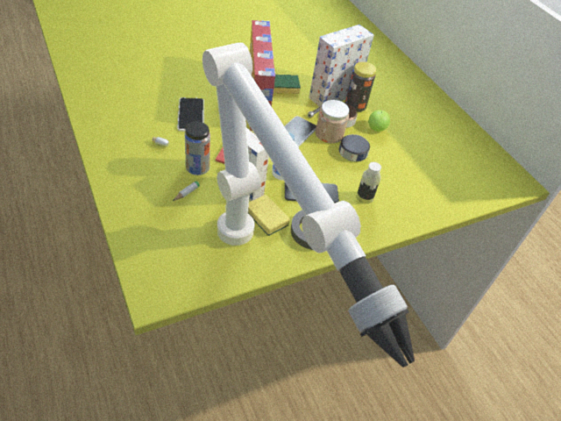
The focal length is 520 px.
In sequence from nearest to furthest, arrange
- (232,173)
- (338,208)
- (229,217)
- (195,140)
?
(338,208) < (232,173) < (229,217) < (195,140)

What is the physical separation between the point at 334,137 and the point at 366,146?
0.313 feet

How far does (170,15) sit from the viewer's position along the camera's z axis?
1.899 meters

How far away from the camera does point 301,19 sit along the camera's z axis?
1.982m

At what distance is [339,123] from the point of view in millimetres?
1456

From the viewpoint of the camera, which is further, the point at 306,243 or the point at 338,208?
the point at 306,243

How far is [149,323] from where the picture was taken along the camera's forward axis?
107.3cm

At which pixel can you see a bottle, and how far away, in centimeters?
[369, 183], 131.4 centimeters

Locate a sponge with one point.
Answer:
(287, 84)

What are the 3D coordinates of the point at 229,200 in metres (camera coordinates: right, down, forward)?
(-0.109, -0.022, 1.116)

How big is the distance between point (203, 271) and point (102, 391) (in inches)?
39.48

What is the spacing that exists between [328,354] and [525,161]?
3.437 ft

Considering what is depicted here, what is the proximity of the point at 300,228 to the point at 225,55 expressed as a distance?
46.9 centimetres

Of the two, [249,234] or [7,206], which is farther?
[7,206]

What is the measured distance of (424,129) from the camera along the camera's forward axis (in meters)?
1.609

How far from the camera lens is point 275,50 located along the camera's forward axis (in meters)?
1.818

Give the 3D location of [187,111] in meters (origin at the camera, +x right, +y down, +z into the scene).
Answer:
(-0.273, -0.288, 1.528)

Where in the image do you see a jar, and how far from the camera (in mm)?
[360,86], 1552 mm

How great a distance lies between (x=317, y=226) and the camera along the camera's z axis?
0.829 metres

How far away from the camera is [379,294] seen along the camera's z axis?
2.579 ft
